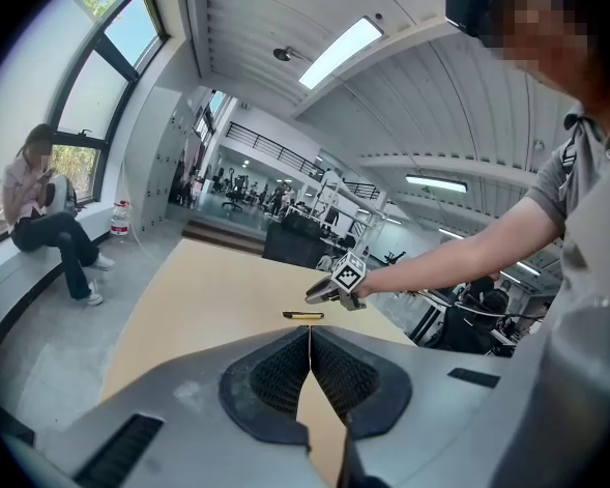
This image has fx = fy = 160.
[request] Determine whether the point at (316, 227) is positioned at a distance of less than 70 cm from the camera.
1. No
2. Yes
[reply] 1.
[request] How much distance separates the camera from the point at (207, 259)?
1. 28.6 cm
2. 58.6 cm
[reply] 2.
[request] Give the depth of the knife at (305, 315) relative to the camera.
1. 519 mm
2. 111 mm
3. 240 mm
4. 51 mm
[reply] 1.
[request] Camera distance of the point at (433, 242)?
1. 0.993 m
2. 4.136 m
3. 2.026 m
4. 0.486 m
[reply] 2.
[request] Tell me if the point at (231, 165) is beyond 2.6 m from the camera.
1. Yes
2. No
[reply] 1.
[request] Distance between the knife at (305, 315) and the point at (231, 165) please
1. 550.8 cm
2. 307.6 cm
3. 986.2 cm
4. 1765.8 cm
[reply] 1.
